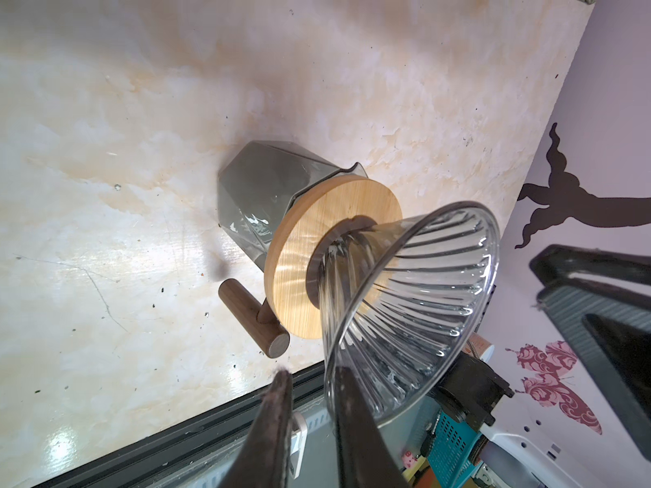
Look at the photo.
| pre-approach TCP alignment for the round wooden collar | 20 mm right; 38 mm up |
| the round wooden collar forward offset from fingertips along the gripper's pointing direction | 78 mm |
